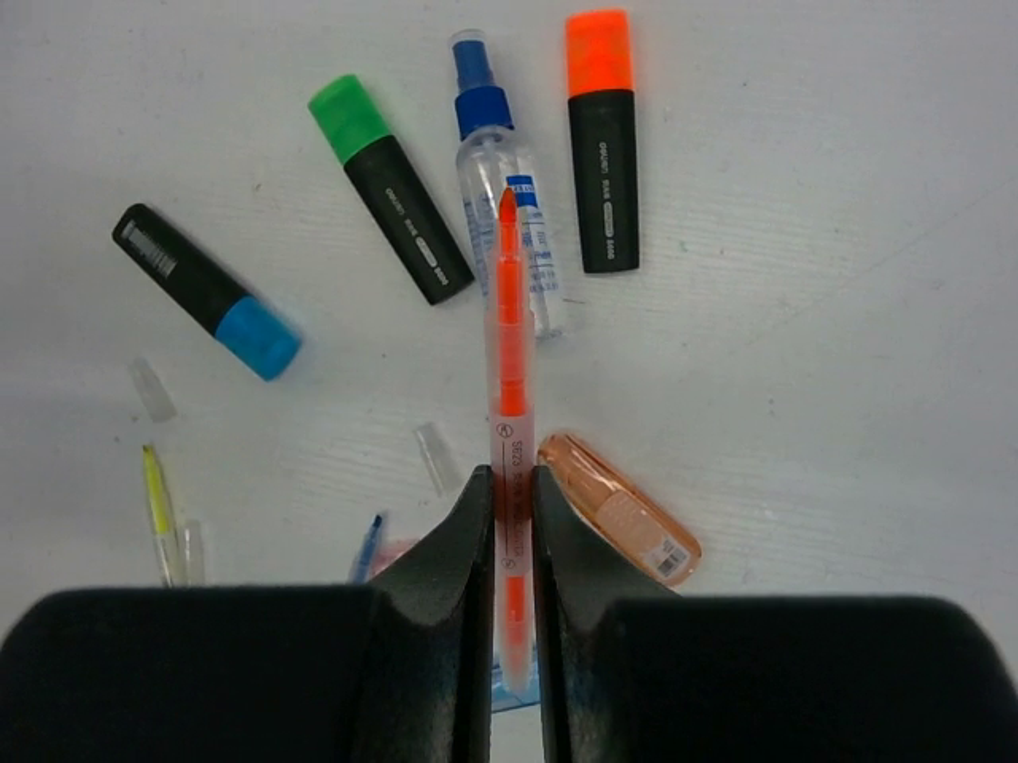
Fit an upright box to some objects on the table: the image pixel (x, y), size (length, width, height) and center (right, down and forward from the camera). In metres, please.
- green highlighter: [374, 161]; [0.104, 0.027, 0.016]; [-0.050, -0.084, 0.279] m

